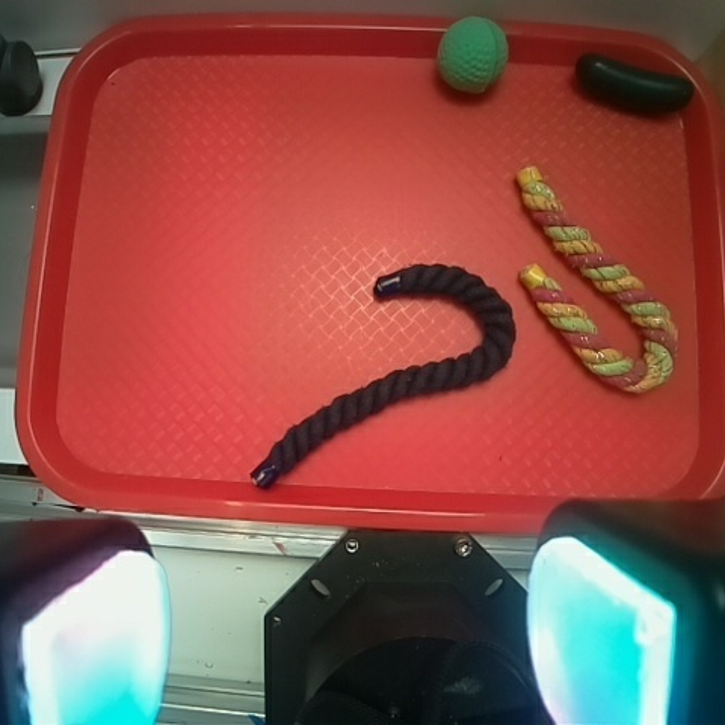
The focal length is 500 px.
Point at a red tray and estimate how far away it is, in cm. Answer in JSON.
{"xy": [177, 228], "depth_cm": 29.7}
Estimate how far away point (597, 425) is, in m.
0.279
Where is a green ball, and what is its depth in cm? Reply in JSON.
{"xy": [473, 55], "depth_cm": 27.8}
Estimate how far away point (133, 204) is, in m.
0.300
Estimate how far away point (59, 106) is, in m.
0.299
